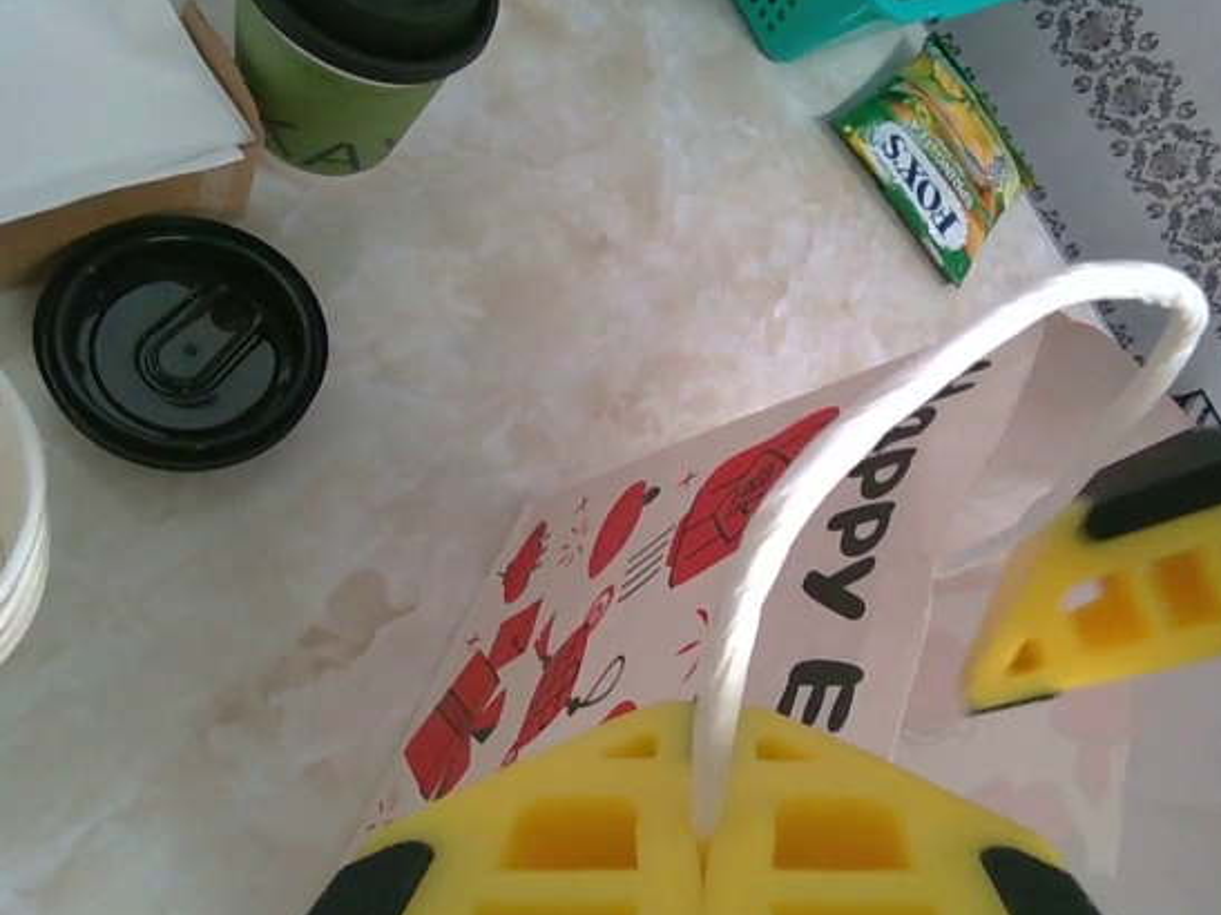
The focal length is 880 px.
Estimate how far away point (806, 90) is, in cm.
57.7
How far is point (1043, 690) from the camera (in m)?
0.137
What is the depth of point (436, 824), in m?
0.067
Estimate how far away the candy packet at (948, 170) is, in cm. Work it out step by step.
True span ≈ 12.7 cm
Endpoints: (883, 82), (992, 228)
Span in the image = √((992 - 883)² + (228 - 82)²) = 182 px
Distance from the camera = focal length × true span / span in the image = 880 × 12.7 / 182 = 61.4 cm
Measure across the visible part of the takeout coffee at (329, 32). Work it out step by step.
True span ≈ 8.9 cm
Endpoints: (235, 32), (492, 32)
Span in the image = 492 - 235 = 257 px
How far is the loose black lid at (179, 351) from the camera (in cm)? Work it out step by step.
True span ≈ 9.0 cm
Endpoints: (179, 217), (179, 469)
Span in the image = 469 - 217 = 252 px
Distance from the camera = focal length × true span / span in the image = 880 × 9.0 / 252 = 31.4 cm
